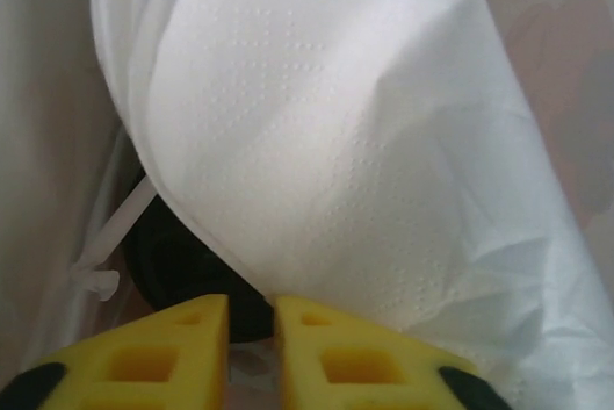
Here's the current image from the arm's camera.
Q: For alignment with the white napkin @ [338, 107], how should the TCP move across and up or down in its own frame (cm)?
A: Move the gripper 1.6 centimeters to the right and 4.2 centimeters up.
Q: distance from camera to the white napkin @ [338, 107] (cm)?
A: It's roughly 8.4 centimeters from the lens.
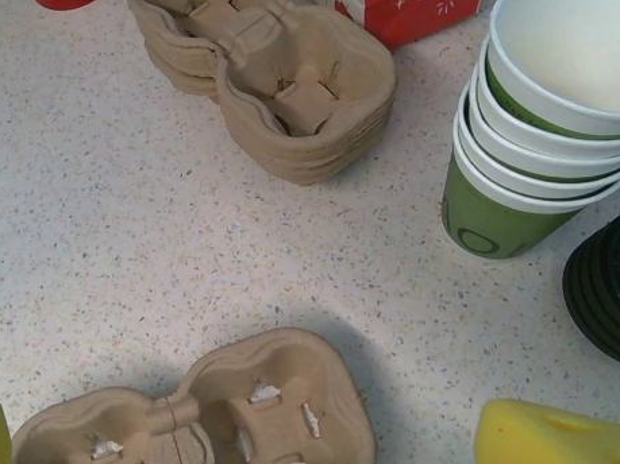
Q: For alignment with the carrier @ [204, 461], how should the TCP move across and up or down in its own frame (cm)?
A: Move the gripper 1.8 centimeters to the left and 17.2 centimeters down.
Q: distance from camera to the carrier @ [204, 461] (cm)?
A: It's roughly 29.2 centimeters from the lens.
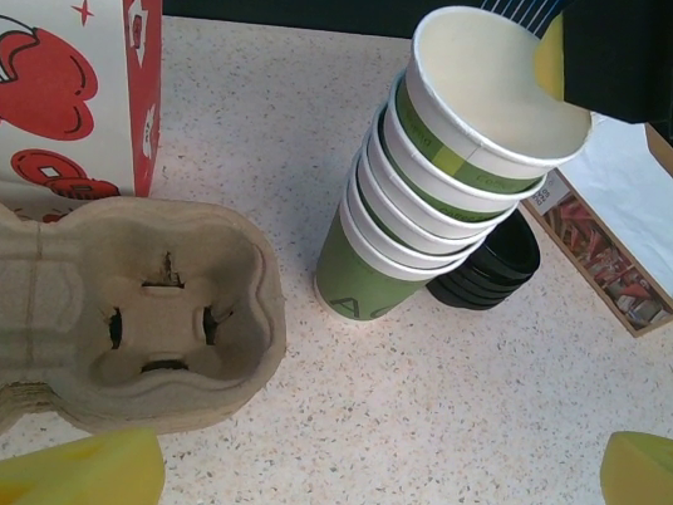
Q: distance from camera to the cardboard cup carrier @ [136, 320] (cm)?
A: It's roughly 24.9 centimeters from the lens.
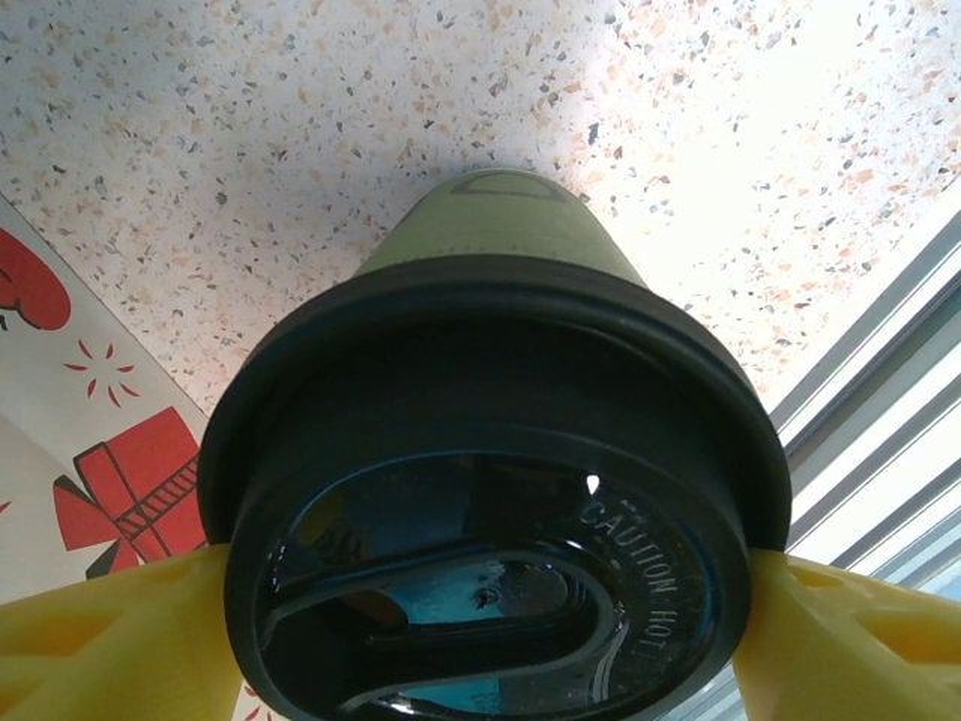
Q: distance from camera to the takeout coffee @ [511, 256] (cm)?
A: It's roughly 7.2 centimeters from the lens.
